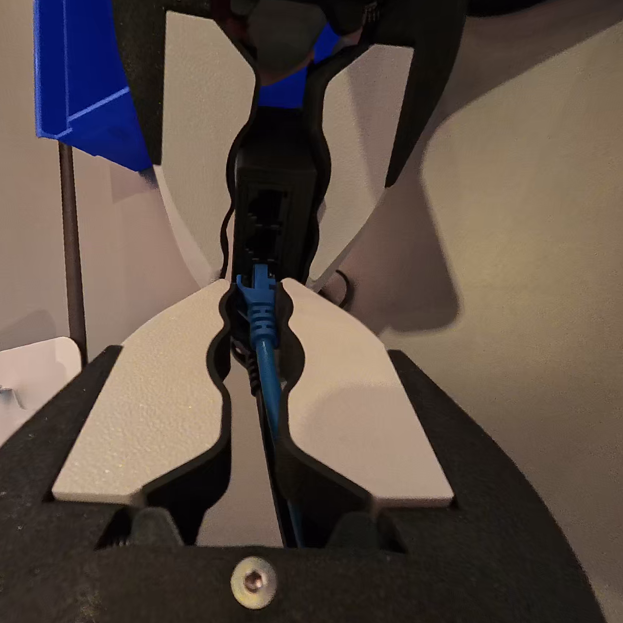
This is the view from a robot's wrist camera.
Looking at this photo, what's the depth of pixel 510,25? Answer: 288mm
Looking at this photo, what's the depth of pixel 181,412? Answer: 75mm
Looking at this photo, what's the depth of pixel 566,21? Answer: 278mm
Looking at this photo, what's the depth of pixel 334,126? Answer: 124mm
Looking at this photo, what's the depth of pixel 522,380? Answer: 264mm
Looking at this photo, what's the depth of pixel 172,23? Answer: 100mm
